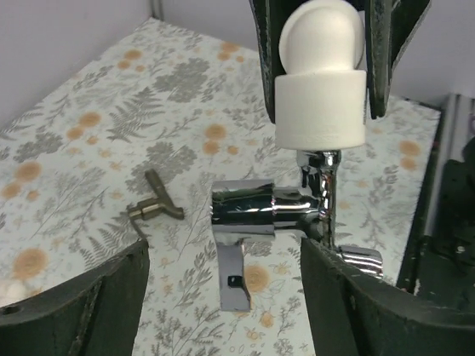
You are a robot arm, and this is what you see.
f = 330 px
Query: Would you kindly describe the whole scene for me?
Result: A shiny chrome fitting hangs below a white piece and black fingers at the top of the view, over a table with a pale flowered cloth. A smaller, duller metal piece lies on the cloth to the left. Two dark, blurry gripper fingers reach in from the bottom, and a dark object is visible at the right edge.
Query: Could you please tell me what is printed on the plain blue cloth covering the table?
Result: The cloth is actually not plain blue; it is a pale cloth with a floral pattern.
Query: Is the spot at 323,82 positioned less than 200 millimeters from the arm's fingertips? True or false?
Result: true
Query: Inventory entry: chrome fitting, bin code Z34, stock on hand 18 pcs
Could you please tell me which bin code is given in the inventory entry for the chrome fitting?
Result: The bin code given for the chrome fitting is Z34.
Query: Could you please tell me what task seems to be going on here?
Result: A shiny metal fitting appears to be being handled or passed between grippers above a table.
